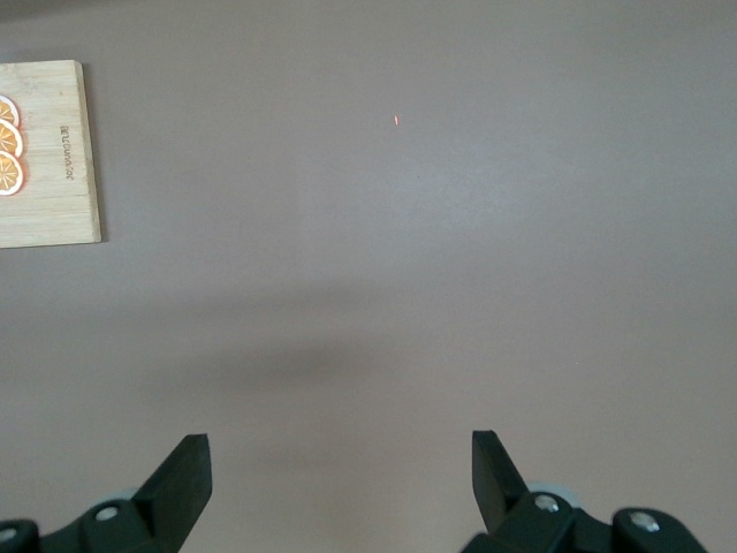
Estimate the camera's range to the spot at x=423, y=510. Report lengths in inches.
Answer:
25.2
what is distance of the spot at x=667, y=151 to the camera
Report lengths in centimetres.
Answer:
58.2
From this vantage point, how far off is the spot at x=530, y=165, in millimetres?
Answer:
588
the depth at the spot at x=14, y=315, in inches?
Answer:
24.6
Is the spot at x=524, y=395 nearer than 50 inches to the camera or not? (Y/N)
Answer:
Y
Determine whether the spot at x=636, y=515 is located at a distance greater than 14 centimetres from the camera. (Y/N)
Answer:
N
